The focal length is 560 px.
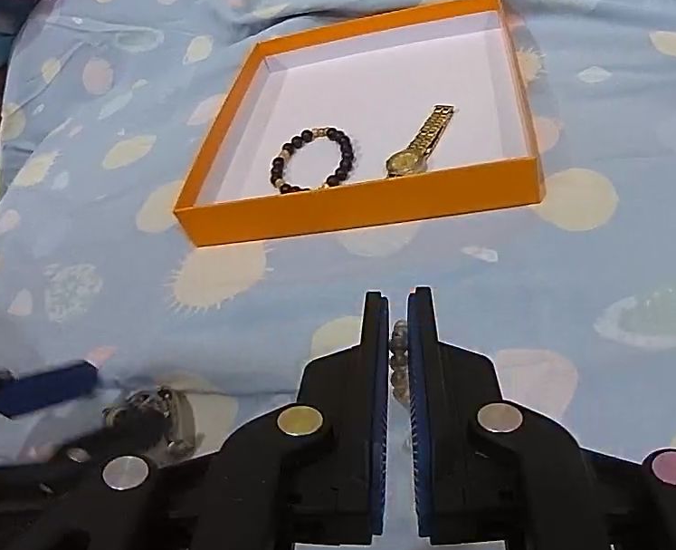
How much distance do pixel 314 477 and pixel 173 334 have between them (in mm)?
234

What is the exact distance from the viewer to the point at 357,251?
0.292 m

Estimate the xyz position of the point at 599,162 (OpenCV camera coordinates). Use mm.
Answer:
(140, -57, 273)

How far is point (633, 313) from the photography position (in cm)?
21.2

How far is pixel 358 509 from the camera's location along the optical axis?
7.2cm

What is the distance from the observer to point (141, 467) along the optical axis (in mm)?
75

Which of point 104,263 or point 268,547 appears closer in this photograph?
point 268,547

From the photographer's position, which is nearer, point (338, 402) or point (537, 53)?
point (338, 402)

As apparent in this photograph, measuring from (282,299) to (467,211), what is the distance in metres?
0.105

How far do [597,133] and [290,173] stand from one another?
19.2cm

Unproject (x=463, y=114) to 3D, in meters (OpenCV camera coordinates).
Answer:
(0.080, -0.101, 0.341)

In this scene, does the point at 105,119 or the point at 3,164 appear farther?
the point at 3,164

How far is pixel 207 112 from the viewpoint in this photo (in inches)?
17.61

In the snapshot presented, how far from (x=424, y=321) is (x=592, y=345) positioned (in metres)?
0.132

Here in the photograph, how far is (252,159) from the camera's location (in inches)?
15.09

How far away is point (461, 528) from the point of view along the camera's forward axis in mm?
72

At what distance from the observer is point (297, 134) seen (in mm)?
383

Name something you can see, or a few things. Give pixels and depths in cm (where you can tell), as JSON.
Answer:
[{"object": "orange box", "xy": [375, 212], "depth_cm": 29.2}, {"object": "black bead bracelet", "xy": [316, 158]}, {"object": "quilt", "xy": [669, 253], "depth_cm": 22.3}, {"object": "gold watch", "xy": [420, 144], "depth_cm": 33.1}]
